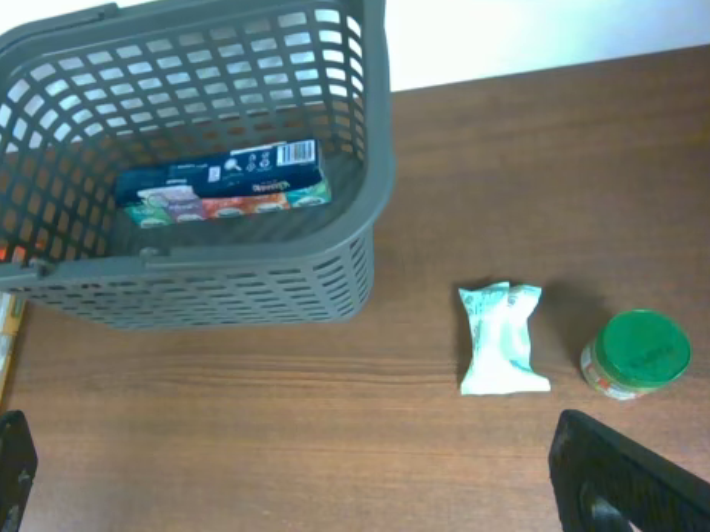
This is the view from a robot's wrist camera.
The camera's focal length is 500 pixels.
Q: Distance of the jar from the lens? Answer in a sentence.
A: The camera depth at the jar is 0.426m.
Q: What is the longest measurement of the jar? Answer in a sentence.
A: The estimate for the length of the jar is 0.091m.
